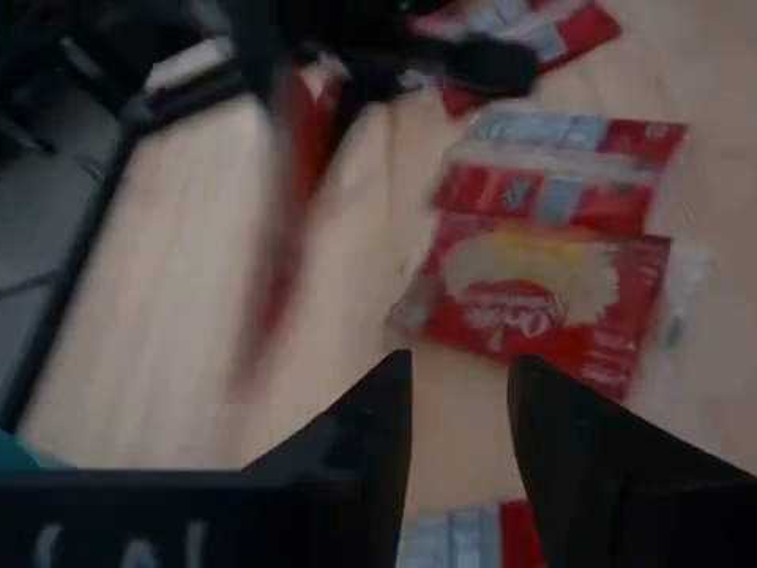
distance from fingertips to the red popcorn bag at pixel x=521, y=289 ... 211 millimeters.
